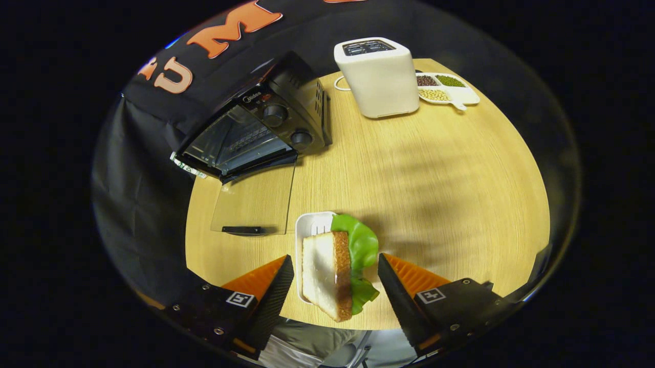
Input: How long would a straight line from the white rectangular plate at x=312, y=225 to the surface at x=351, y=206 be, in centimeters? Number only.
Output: 6.8
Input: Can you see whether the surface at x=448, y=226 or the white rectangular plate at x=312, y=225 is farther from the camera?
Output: white rectangular plate at x=312, y=225
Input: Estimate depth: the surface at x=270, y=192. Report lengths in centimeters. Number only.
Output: 34.1
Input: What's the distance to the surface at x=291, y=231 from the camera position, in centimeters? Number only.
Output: 28.7
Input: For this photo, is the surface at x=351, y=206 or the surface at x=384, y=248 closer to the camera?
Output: surface at x=384, y=248
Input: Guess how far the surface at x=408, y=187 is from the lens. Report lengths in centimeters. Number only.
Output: 22.9
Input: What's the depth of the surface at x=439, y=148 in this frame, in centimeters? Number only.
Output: 22.5
